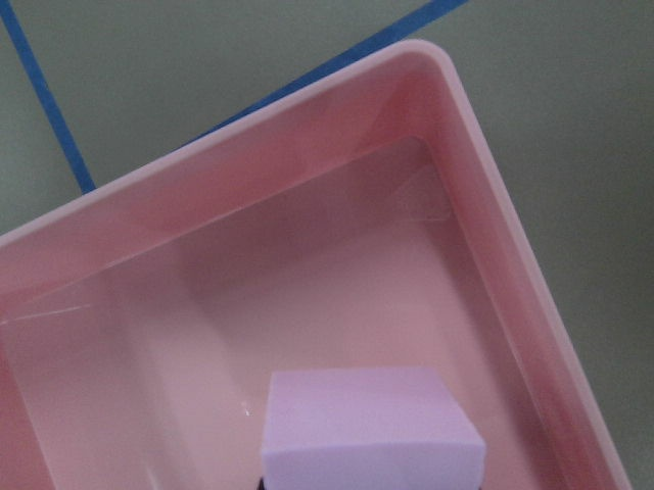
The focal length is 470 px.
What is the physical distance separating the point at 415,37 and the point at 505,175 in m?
0.089

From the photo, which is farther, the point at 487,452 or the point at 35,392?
the point at 35,392

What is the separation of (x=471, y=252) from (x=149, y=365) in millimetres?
204

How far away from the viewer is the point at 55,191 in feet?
1.008

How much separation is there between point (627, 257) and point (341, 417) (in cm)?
18.5

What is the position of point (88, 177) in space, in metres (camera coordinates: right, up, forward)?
(-0.153, 0.042, 0.302)

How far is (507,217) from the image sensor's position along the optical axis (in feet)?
0.494

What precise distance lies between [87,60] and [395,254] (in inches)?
9.04

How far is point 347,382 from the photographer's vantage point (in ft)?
0.531

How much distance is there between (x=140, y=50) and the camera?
0.290 metres

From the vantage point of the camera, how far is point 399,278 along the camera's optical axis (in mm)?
258

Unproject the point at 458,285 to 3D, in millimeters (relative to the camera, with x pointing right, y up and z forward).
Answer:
(70, -22, 252)

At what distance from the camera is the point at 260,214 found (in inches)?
10.80

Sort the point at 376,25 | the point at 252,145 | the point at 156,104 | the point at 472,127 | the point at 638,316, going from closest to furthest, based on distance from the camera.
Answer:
the point at 472,127 → the point at 252,145 → the point at 638,316 → the point at 376,25 → the point at 156,104

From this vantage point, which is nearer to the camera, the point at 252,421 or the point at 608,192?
the point at 608,192

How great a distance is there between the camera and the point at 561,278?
0.244m

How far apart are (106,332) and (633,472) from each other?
30.8cm

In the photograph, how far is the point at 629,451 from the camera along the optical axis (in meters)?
0.240

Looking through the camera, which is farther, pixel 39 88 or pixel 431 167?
pixel 39 88

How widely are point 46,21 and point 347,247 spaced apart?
0.246 meters

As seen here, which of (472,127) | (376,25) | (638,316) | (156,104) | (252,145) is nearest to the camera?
(472,127)

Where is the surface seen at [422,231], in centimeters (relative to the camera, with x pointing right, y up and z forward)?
(5.1, 0.7, 25.5)

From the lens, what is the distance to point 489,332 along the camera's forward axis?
0.818ft
